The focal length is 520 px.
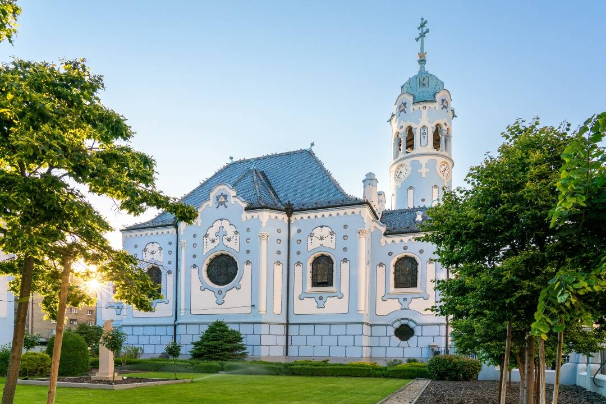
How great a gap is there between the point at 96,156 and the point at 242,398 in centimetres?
993

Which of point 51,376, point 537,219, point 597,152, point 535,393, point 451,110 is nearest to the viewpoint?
point 597,152

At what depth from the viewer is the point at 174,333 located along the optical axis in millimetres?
38156

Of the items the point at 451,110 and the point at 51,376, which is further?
the point at 451,110

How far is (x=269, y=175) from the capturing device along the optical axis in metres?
41.6

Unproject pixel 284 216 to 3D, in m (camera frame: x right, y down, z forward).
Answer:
(-1.30, 1.02, 37.16)

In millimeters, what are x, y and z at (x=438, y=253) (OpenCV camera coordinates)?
(3023, 1145, 11625)

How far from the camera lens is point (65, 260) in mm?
11664

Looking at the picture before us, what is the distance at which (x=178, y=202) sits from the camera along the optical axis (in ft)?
41.9

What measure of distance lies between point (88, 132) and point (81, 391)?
12.0 meters

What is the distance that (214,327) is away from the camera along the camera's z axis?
113 ft

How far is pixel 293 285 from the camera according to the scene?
36188mm

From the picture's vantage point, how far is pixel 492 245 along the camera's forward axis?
32.7 ft

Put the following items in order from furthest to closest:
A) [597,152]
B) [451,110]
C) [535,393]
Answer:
[451,110] > [535,393] > [597,152]

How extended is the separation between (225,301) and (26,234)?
27.4 meters

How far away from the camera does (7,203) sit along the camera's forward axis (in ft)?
30.5

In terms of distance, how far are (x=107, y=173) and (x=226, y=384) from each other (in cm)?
1466

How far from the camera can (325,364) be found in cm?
3034

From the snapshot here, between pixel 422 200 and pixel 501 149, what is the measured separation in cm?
3529

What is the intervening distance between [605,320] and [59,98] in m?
10.8

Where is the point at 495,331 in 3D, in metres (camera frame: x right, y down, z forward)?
(4.88, 3.30, 13.22)

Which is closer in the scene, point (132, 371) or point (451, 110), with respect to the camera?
point (132, 371)

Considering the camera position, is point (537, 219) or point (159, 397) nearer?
point (537, 219)
